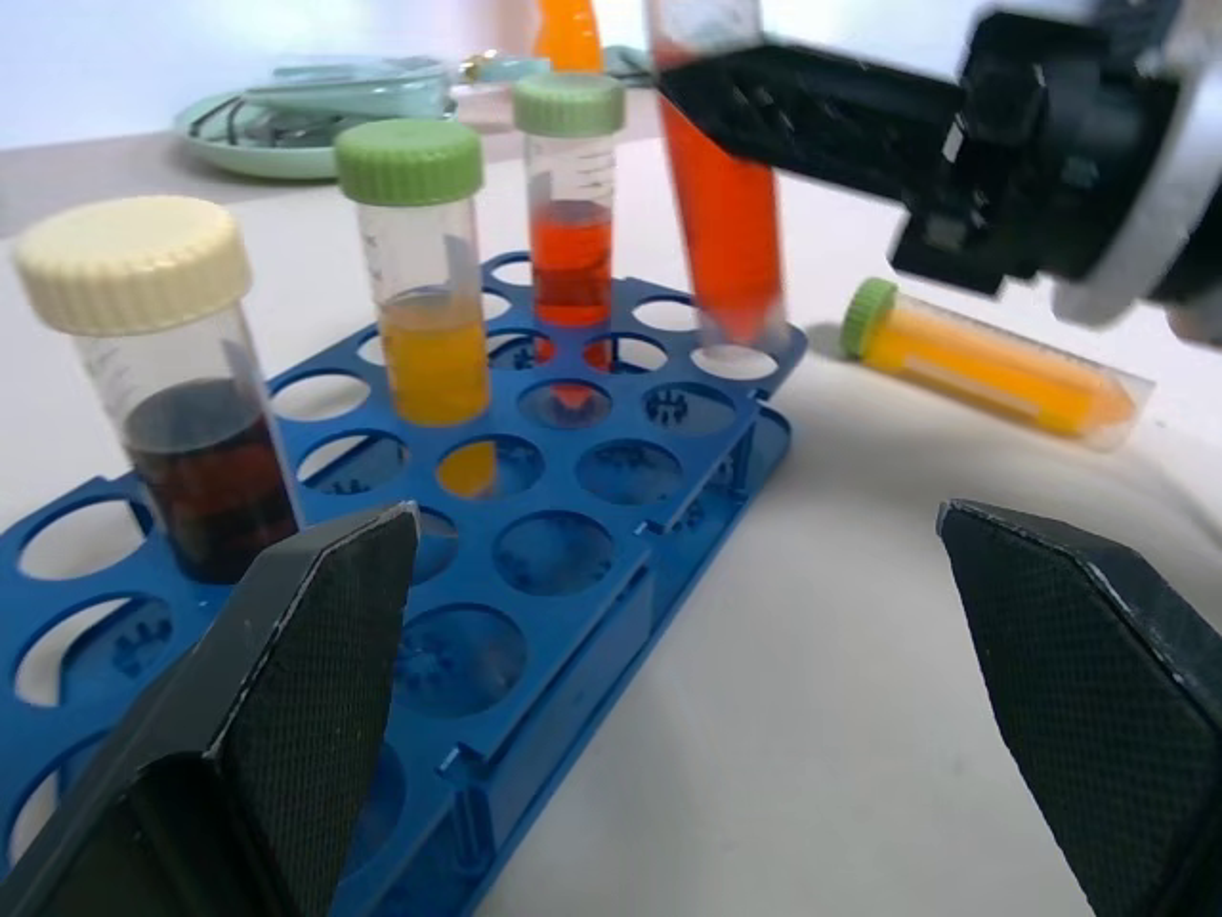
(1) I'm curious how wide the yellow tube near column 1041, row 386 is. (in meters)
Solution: 0.032
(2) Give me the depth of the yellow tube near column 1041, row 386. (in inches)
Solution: 11.6
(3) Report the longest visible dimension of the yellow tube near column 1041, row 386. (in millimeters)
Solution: 115
